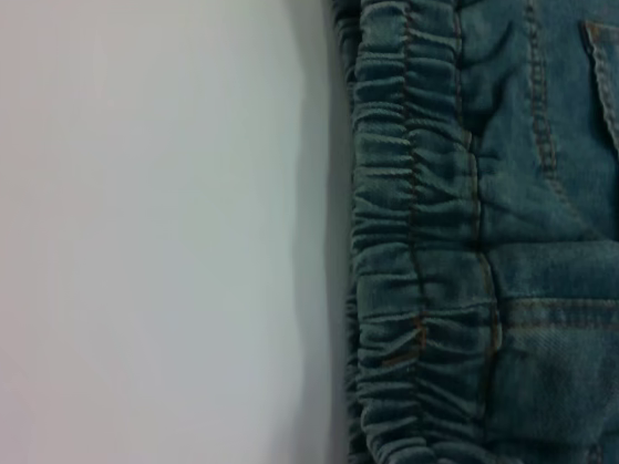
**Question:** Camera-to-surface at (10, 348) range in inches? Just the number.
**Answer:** 6.4

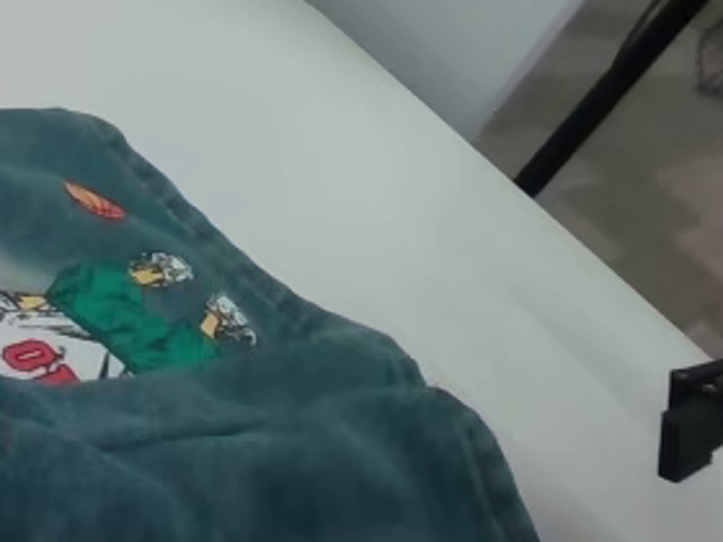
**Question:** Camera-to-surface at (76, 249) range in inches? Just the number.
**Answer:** 18.9

